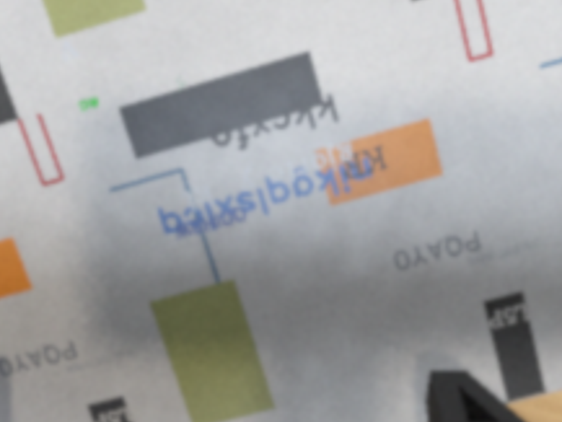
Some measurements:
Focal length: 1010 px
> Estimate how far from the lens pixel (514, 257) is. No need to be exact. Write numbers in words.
One hundred sixty-one millimetres.
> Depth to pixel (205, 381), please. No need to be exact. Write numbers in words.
One hundred sixty-seven millimetres.
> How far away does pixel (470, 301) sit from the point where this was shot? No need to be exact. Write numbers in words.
One hundred sixty-three millimetres.
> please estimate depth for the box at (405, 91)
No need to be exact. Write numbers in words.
One hundred fifty-four millimetres.
